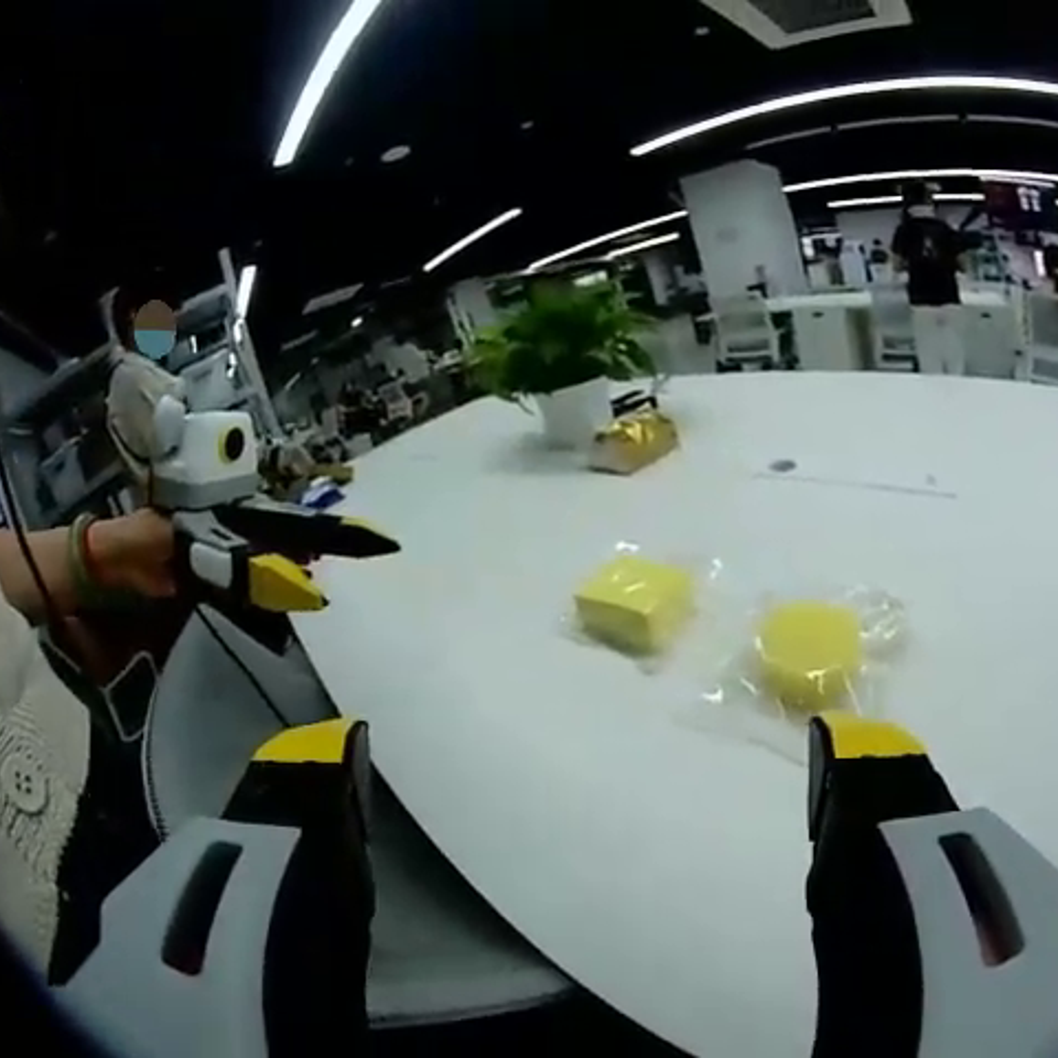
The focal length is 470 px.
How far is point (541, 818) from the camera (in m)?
0.257
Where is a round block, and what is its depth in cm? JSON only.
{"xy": [807, 651], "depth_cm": 27.5}
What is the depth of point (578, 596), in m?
0.406
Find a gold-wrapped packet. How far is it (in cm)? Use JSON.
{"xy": [635, 441], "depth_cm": 73.0}
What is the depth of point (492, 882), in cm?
21.7
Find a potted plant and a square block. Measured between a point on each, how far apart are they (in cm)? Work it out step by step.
Potted plant: pixel (567, 344), depth ~ 81.5 cm
Square block: pixel (635, 600), depth ~ 37.4 cm
Gap in the image plane ~ 39.7 cm
Depth gap = 81.5 - 37.4 = 44.1 cm
Straight-line distance = sqrt(gap in the image plane**2 + depth gap**2) = sqrt(39.7**2 + 44.1**2) = 59.3 cm
